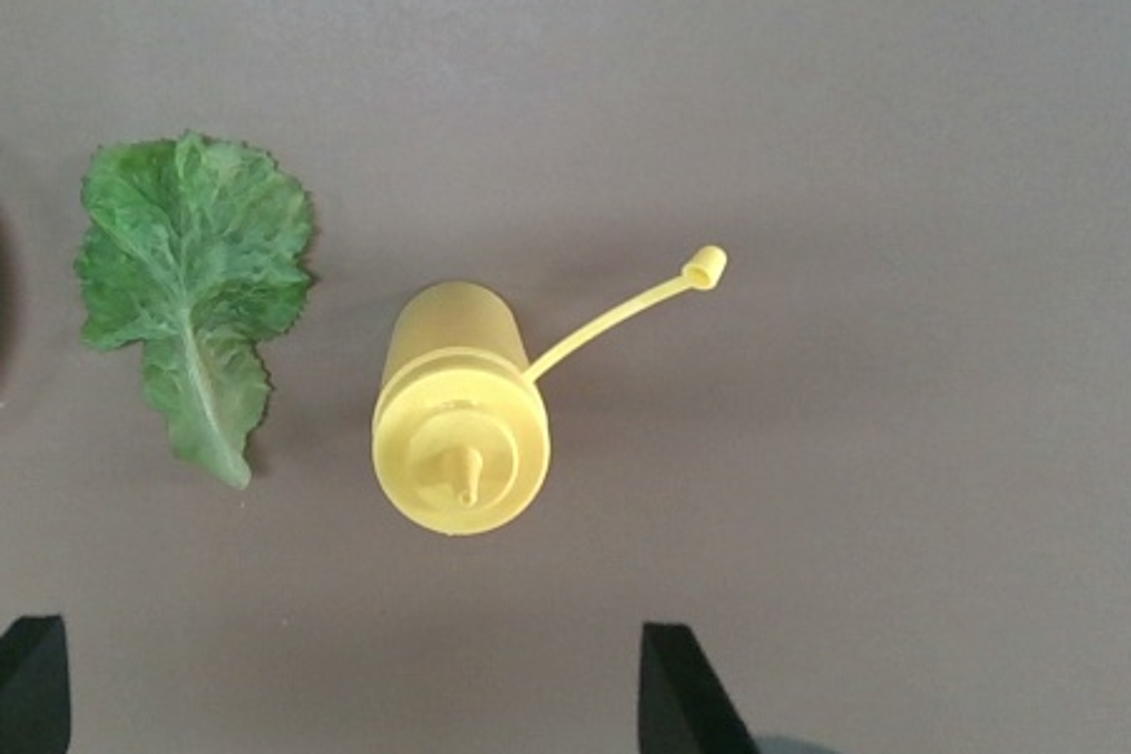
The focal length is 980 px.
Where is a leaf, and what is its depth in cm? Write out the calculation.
Location: (189, 265)
Edge pixels: (146, 392), (225, 140)
Size in the image = sqrt((225 - 146)^2 + (392 - 140)^2) = 264 px
Real size ≈ 13.3 cm
Distance from the camera = focal length * real size / size in the image = 980 * 13.3 / 264 = 49.4 cm
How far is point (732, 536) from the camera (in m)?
0.51
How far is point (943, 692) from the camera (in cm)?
52.8
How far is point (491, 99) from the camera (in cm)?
47.2
